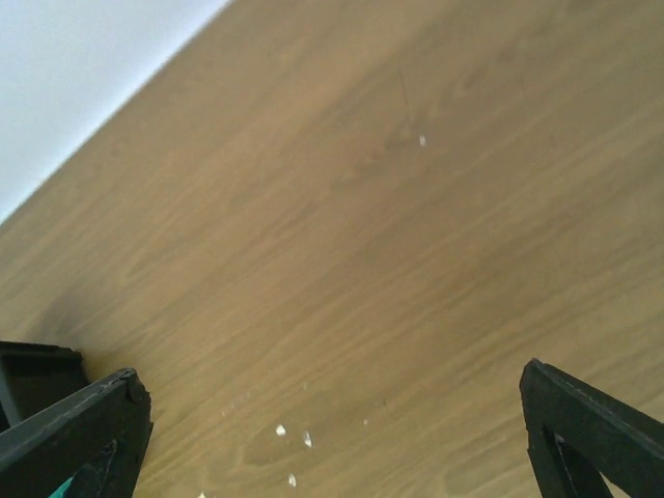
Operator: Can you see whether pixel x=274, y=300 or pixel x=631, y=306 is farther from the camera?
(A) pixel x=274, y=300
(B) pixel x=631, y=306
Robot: (A) pixel x=274, y=300
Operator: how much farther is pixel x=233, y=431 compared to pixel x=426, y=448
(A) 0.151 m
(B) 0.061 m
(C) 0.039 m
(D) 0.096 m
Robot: (B) 0.061 m
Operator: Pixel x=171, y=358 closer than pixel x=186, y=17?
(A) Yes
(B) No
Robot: (A) Yes
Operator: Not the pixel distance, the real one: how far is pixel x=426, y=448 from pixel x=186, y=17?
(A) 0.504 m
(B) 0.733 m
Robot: (A) 0.504 m
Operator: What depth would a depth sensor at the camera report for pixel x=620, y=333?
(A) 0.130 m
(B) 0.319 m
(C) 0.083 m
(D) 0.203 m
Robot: (D) 0.203 m
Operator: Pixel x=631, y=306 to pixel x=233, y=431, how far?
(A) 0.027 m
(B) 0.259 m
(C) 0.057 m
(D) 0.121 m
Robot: (B) 0.259 m
